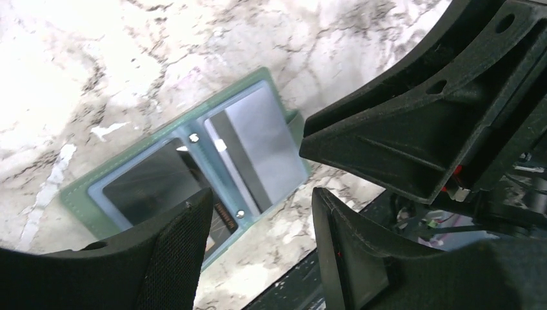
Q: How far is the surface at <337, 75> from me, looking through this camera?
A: 27.2 cm
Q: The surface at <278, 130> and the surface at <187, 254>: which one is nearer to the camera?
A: The surface at <187, 254>
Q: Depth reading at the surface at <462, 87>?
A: 12.6 cm
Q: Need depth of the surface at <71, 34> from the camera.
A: 14.5 cm
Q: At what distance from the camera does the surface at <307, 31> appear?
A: 24.3 cm
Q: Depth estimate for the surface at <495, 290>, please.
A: 3.2 cm
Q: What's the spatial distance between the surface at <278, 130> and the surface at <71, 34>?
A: 14.0 cm
